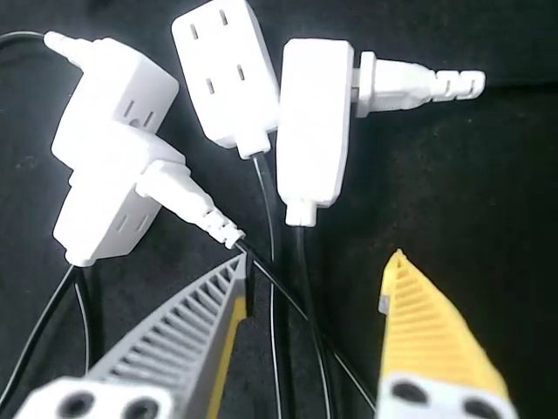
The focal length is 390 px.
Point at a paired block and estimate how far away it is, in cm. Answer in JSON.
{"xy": [109, 148], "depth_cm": 13.9}
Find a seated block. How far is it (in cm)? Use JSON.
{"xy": [318, 113], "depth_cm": 11.8}
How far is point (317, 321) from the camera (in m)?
0.137
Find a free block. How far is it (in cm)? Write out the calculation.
Position in the image: (227, 70)
Edge pixels: (189, 92), (272, 65)
Span in pixels = √((272 − 189)² + (92 − 65)²) = 87 px
True span ≈ 3.1 cm
Depth = focal length × true span ÷ span in pixels = 390 × 3.1 ÷ 87 = 13.9 cm
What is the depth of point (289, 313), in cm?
14.1
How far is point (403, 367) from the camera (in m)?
0.082
